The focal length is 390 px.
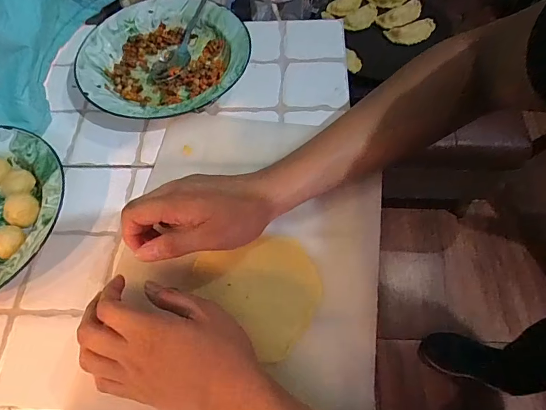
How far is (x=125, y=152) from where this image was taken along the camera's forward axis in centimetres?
45.9

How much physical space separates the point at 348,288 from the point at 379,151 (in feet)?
0.447

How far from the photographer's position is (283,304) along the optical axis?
363mm

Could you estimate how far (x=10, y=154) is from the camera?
1.442 ft

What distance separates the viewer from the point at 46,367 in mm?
348

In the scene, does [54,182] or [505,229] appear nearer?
[54,182]

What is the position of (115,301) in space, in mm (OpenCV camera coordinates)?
(-128, 78, 318)

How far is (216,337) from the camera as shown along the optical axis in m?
0.302

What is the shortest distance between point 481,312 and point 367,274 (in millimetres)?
1111

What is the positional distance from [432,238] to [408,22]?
2.692 ft

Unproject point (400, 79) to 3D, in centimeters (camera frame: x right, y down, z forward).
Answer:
(12.9, -12.7, 39.7)

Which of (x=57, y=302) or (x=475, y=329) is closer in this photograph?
(x=57, y=302)

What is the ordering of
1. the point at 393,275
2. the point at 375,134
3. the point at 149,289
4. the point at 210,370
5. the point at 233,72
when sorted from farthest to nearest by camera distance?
the point at 393,275, the point at 233,72, the point at 375,134, the point at 149,289, the point at 210,370

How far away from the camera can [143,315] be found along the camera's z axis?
0.995 feet

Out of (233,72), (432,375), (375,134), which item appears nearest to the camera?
(375,134)

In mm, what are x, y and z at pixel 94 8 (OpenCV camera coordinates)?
(-256, -281, 559)

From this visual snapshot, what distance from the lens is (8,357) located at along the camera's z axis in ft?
1.163

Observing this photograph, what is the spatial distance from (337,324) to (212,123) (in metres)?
0.267

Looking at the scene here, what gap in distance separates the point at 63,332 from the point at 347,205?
0.977ft

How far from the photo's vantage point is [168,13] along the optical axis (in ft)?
1.766

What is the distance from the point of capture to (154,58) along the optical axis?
0.521 meters

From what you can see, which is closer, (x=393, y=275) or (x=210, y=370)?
(x=210, y=370)

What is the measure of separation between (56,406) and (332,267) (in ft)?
0.882
